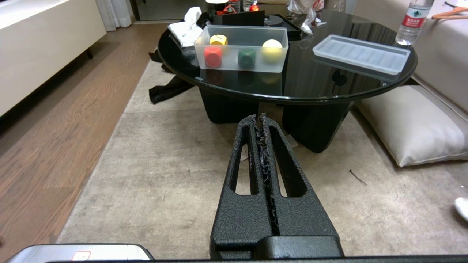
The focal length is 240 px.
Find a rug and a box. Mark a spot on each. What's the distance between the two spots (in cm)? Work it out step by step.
Rug: pixel (147, 205), depth: about 82.8 cm
Box: pixel (242, 56), depth: about 65.7 cm
Offset across the image: about 56.7 cm
Depth offset = 82.8 - 65.7 = 17.1 cm
Straight-line distance = sqrt(offset across the image^2 + depth offset^2) = sqrt(56.7^2 + 17.1^2) = 59.2 cm
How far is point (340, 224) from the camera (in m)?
0.769
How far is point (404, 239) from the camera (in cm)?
73.0
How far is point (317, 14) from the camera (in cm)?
110.5
